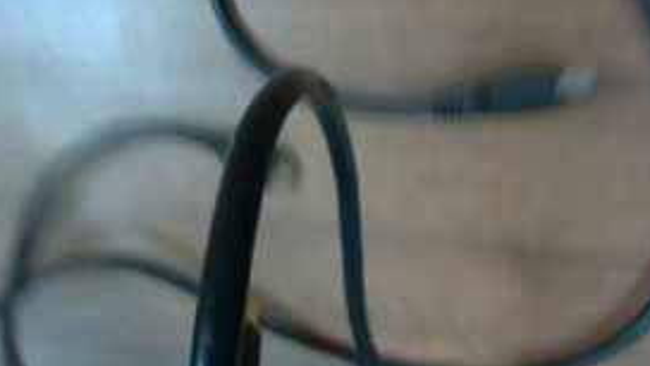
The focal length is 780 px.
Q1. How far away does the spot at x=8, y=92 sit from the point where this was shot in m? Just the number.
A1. 0.339

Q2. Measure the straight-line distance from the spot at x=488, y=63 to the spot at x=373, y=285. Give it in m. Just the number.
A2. 0.095

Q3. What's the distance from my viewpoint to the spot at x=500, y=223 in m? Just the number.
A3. 0.296

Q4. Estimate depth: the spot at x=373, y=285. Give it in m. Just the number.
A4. 0.312

